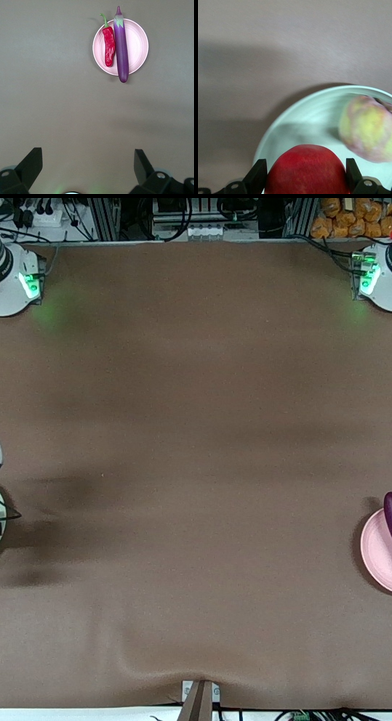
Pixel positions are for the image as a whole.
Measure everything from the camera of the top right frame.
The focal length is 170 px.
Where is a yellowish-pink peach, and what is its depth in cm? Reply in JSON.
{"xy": [377, 128], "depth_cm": 15.3}
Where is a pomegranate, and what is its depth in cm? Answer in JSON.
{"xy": [308, 176], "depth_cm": 13.0}
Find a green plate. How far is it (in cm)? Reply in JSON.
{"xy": [308, 119], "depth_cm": 20.0}
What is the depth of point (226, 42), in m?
0.173
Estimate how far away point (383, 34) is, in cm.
20.1
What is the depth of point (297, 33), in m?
0.183
